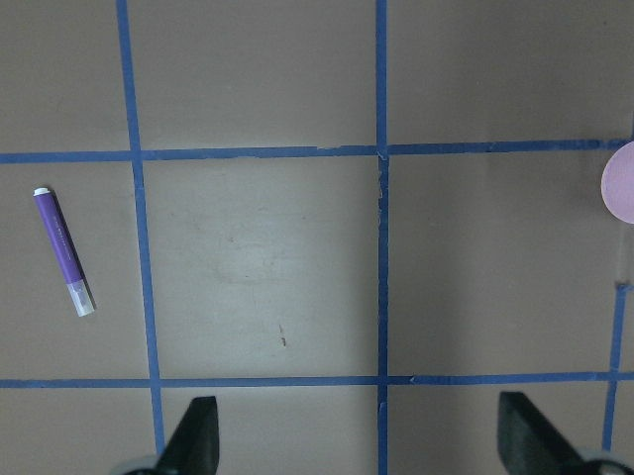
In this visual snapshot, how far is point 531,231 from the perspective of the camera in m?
0.46

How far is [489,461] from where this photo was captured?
50.0 centimetres

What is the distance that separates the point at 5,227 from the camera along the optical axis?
465mm

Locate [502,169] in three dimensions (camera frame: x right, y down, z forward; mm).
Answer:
(177, -68, 445)

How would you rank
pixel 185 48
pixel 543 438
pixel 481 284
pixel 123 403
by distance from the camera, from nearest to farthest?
1. pixel 543 438
2. pixel 185 48
3. pixel 481 284
4. pixel 123 403

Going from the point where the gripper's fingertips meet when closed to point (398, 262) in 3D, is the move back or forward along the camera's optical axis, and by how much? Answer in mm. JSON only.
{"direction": "forward", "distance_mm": 303}

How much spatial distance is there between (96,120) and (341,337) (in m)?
0.33

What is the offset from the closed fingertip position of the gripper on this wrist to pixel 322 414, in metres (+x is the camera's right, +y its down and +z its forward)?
(-0.009, 0.131, 0.333)

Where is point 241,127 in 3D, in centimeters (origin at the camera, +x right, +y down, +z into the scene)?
(-7.6, -10.9, 44.4)

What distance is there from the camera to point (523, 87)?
1.416ft

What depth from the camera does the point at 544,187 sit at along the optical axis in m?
0.45

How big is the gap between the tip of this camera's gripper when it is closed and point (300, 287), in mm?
312

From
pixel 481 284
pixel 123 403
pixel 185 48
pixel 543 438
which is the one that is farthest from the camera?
pixel 123 403

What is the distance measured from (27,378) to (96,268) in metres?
0.15

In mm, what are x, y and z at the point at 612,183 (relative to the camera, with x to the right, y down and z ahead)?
(272, -52, 425)

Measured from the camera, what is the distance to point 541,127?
437 millimetres

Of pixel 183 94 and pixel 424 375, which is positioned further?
pixel 424 375

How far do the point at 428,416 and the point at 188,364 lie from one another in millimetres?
261

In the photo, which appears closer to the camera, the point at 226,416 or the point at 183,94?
the point at 183,94

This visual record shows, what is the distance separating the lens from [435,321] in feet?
1.55

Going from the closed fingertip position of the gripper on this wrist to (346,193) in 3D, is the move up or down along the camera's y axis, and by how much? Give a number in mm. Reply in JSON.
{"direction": "up", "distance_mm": 103}

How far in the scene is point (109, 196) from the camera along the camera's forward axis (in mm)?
457

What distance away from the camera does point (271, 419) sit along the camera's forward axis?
0.50 metres

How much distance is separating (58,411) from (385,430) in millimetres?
356

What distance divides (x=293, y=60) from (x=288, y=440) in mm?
394

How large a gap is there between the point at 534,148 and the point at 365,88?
0.17 metres

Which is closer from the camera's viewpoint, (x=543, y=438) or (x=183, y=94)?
(x=543, y=438)
